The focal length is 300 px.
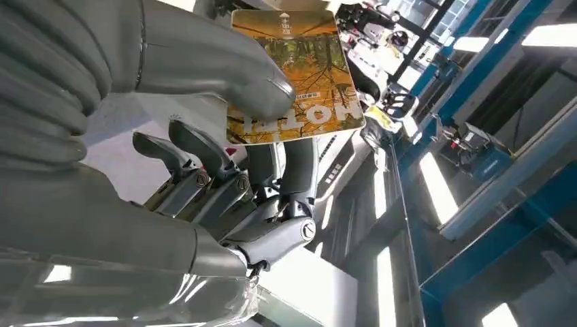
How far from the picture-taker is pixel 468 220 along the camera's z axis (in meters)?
2.489

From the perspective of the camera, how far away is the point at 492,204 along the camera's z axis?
2368mm

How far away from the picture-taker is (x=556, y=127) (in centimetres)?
202.8

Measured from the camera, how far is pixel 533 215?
2.089 metres

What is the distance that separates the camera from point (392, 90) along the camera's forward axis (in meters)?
2.182

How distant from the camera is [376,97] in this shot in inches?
82.74

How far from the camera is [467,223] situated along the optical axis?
2508mm

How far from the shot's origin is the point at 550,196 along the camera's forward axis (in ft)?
6.631

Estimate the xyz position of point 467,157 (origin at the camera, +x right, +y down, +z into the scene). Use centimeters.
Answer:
(136.4, -6.7, 223.9)

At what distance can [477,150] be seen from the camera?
214.7 cm
